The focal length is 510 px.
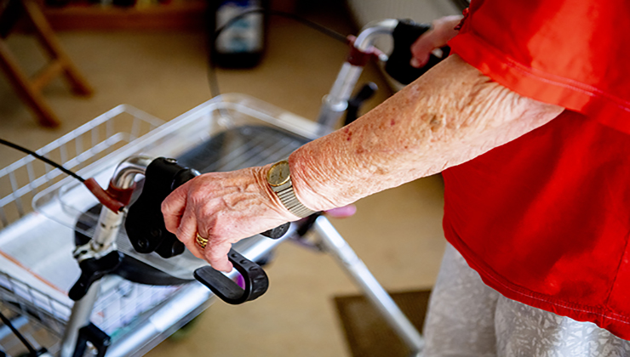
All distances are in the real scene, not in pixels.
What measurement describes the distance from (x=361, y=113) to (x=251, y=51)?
66 cm

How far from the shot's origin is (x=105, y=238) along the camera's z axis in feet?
2.21

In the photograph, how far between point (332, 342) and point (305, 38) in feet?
6.16

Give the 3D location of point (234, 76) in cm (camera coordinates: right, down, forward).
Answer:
(-40, -50, 253)

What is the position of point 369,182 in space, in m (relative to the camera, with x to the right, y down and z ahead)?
(0.05, 0.00, 0.48)

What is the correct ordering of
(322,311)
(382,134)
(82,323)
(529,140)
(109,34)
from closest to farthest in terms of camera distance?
1. (382,134)
2. (529,140)
3. (82,323)
4. (322,311)
5. (109,34)

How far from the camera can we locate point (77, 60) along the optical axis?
253 centimetres

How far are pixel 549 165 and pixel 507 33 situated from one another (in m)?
0.19

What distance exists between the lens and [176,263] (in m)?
0.77

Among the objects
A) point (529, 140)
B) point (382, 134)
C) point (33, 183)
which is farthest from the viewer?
point (33, 183)

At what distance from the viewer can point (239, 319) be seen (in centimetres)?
149

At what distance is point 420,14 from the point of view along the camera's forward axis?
2.08 metres

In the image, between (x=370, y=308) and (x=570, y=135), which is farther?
(x=370, y=308)

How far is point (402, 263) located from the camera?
1719 mm

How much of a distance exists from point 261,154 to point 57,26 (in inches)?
87.6

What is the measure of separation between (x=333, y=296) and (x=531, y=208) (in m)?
1.09

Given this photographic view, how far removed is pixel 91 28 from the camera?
2777 millimetres

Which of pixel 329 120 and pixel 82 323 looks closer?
pixel 82 323

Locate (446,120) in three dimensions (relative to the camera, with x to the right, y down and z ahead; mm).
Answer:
(108, -48, 423)

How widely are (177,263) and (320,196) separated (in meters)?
0.36

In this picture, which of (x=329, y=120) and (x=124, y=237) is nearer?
(x=124, y=237)

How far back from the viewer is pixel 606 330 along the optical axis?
60cm

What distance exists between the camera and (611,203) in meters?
0.51
